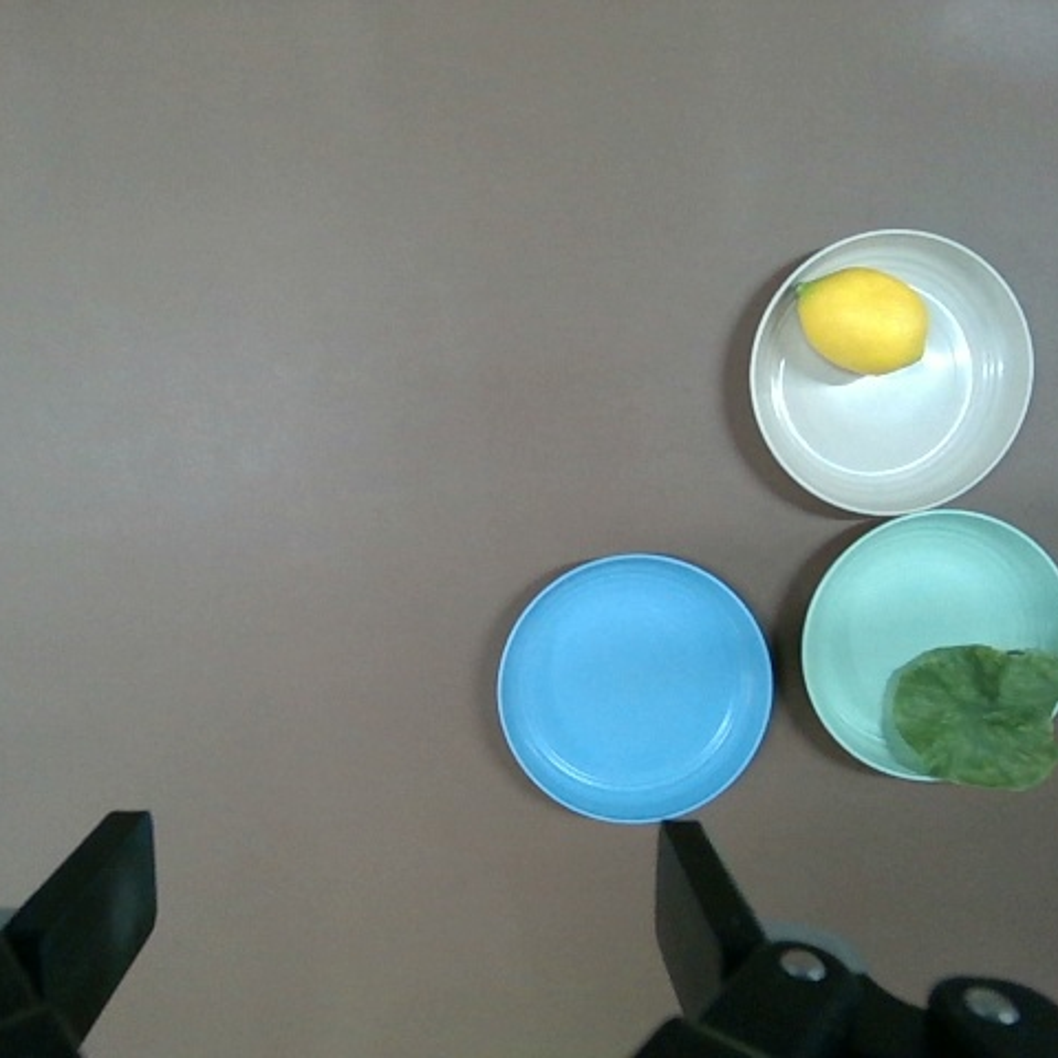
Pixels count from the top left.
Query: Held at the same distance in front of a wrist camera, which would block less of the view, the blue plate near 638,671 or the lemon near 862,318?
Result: the lemon
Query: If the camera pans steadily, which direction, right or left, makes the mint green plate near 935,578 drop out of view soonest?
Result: left
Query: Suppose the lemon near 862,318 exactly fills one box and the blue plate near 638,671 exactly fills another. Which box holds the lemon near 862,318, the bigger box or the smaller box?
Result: the smaller box
